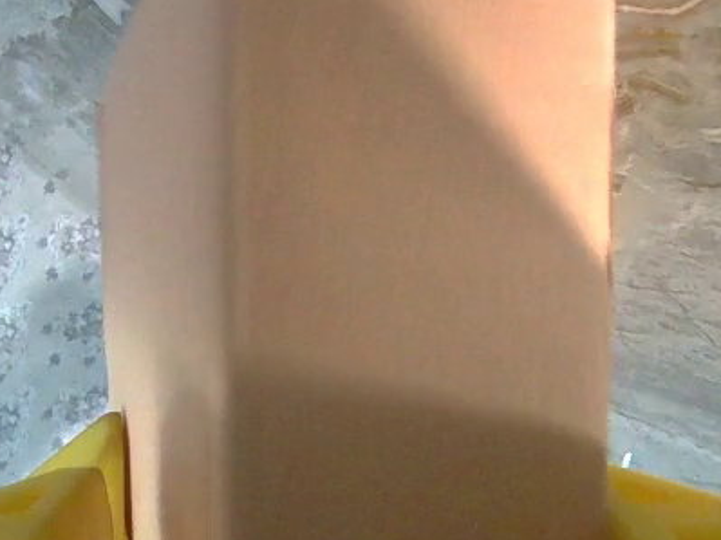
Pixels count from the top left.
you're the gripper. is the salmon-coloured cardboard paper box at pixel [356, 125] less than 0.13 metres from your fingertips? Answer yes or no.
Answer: Yes
